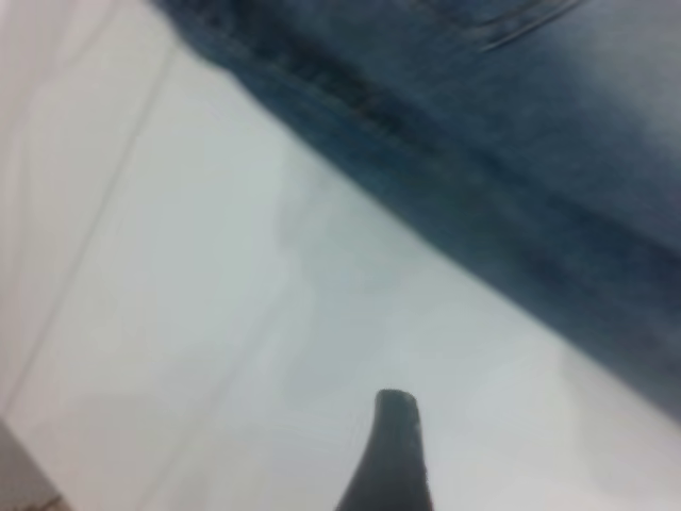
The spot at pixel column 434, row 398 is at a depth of 32.6 cm.
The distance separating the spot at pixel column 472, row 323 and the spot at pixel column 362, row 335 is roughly 6.2 cm.
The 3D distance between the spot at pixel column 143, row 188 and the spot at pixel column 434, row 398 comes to 24.0 cm.
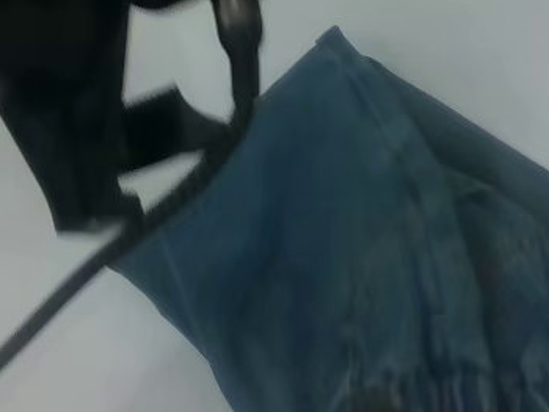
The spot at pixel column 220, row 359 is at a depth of 58.2 cm.
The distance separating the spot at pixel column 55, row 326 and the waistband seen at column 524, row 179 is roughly 32.2 cm.
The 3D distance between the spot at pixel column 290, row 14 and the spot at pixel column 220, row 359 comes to 25.8 cm.
